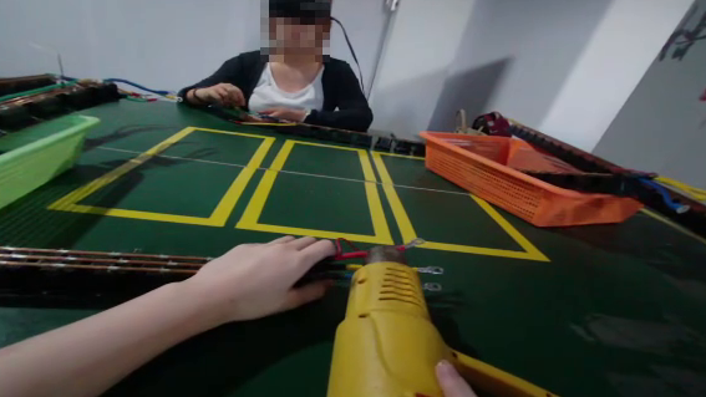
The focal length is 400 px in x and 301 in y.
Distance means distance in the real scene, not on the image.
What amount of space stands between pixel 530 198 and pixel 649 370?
345mm

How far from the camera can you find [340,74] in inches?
50.96

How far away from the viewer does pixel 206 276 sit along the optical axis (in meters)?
0.28

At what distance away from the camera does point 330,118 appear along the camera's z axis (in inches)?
46.10

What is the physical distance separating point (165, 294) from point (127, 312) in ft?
0.09

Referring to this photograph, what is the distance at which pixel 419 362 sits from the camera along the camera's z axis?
21.1 centimetres

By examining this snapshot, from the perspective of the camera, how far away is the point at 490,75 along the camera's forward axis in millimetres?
2833

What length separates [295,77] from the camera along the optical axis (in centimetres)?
130.7

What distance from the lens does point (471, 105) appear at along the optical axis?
9.480ft

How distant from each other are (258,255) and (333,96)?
3.694 feet

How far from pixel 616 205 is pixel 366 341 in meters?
0.61

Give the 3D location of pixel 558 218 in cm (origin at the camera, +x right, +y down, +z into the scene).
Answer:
(32.5, 4.2, 64.2)

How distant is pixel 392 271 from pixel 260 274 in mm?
98

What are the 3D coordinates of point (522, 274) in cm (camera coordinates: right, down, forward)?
(19.9, 11.9, 47.3)

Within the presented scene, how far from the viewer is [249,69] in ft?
4.25

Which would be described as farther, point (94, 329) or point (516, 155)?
point (516, 155)

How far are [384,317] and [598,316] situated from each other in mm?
290

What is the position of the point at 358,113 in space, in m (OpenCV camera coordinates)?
(0.015, -0.346, 1.236)

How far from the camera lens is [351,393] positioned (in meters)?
0.20
